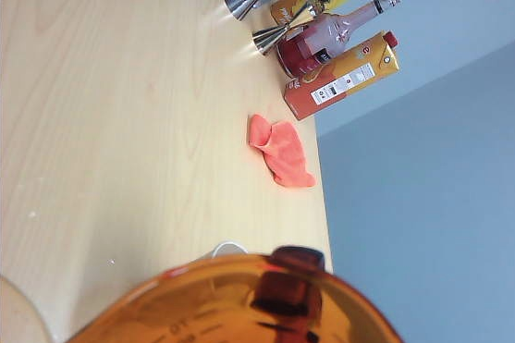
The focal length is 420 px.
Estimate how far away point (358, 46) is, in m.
0.83
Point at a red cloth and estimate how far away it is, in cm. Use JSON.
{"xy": [276, 140], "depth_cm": 70.8}
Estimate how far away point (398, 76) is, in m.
2.33
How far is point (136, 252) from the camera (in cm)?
39.8
